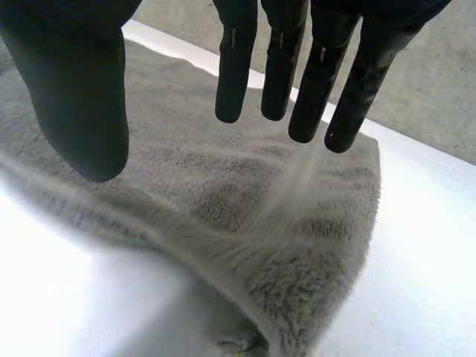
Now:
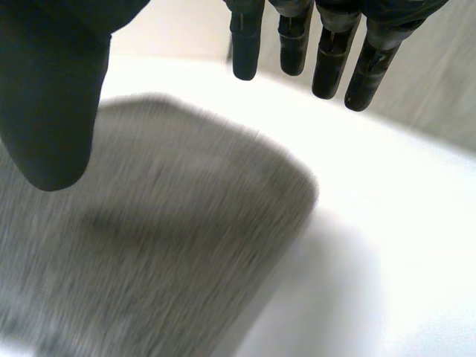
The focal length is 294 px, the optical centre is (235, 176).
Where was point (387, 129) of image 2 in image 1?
[252, 75]
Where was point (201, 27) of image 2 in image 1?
out of view
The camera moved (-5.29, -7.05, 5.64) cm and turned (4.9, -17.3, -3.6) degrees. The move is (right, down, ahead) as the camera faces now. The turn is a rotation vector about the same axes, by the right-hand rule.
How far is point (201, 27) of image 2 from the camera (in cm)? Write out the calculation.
Match in image 1: out of view, so can't triangulate
Estimated depth ≈ 80.0 cm
